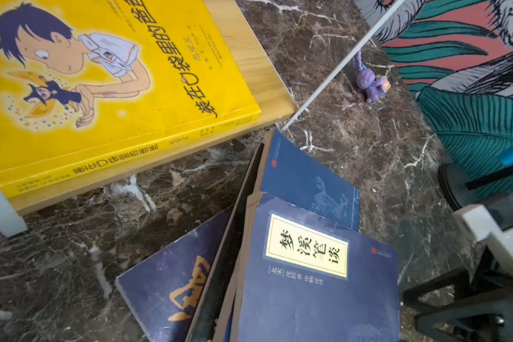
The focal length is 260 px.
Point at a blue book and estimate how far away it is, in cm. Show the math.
Pixel: (162, 285)
Endpoints: (133, 266), (202, 291)
Apparent size = sqrt((202 - 133)**2 + (291 - 266)**2) = 73 px
Real size ~ 5.2 cm
Distance = focal length * real size / apparent size = 260 * 5.2 / 73 = 18.5 cm
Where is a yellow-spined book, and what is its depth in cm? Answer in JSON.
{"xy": [86, 78], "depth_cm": 18.5}
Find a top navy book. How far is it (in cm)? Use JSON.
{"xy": [297, 178], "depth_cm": 24.9}
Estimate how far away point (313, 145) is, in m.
0.372
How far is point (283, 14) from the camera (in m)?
0.444
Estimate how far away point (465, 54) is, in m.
0.564
